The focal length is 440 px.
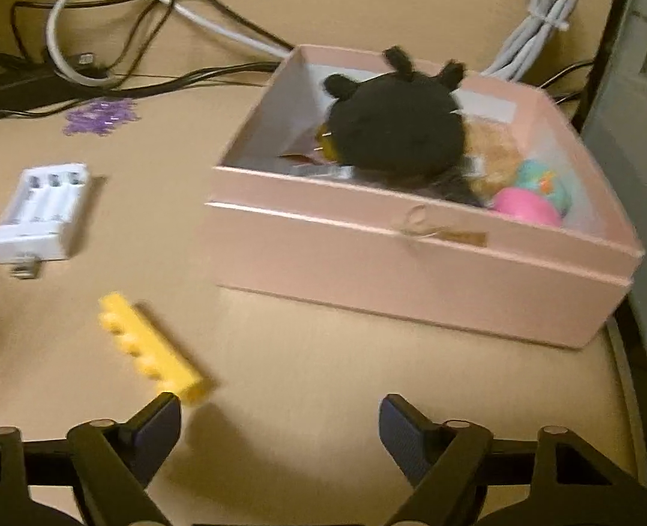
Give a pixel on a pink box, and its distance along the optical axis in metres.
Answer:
[423,257], 0.185 metres

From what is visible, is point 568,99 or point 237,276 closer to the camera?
point 237,276

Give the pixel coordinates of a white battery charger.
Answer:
(42, 212)

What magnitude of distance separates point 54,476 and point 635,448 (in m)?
0.232

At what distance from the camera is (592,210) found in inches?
8.45

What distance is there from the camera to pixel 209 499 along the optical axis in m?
0.142

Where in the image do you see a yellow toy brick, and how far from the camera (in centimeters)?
(153,350), 17.4 centimeters

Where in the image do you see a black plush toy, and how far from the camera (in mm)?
(393, 128), 236 mm

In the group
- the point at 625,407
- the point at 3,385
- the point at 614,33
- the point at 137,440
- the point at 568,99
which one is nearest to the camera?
the point at 137,440

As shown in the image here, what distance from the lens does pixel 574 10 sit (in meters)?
0.291

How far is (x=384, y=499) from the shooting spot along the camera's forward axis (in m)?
0.151

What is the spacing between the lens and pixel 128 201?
0.256 m

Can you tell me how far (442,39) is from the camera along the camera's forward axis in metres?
0.339

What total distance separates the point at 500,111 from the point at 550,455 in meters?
0.302

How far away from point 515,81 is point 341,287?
0.240m

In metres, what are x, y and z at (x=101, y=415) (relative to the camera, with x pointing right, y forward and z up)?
(-0.088, 0.156, -0.060)

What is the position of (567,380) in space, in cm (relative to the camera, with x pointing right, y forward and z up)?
(12.6, 20.1, -5.7)

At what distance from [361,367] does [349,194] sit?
0.074 meters

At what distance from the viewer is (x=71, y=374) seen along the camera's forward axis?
0.546 feet

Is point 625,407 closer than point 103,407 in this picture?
No

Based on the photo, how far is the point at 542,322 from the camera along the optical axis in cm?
19.8
